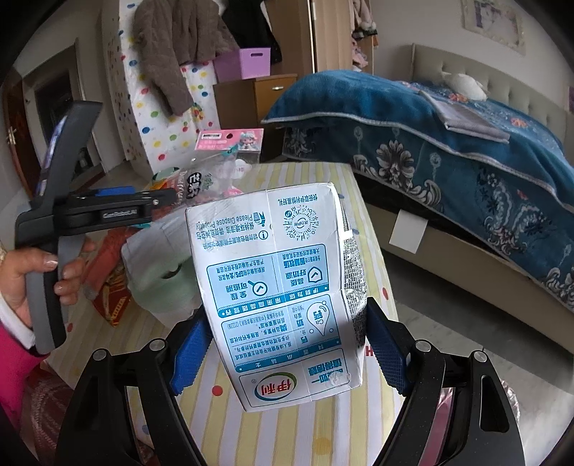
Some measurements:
camera-to-spot at pixel [410, 125] distance:
313 mm
Euclidean the spot at pixel [256, 337]–the spot at pixel [147, 153]:
1484 mm
greater camera distance (the spot at pixel [132, 212], the spot at pixel [329, 102]):
the spot at pixel [329, 102]
the spot at pixel [442, 94] distance from viewpoint:
1071 mm
larger camera distance the spot at pixel [323, 380] or the spot at pixel [147, 153]:
the spot at pixel [147, 153]
est. distance the spot at pixel [410, 125] to the spot at pixel [442, 94]:
1503 mm
the spot at pixel [256, 337] distance from viewpoint:
87 mm
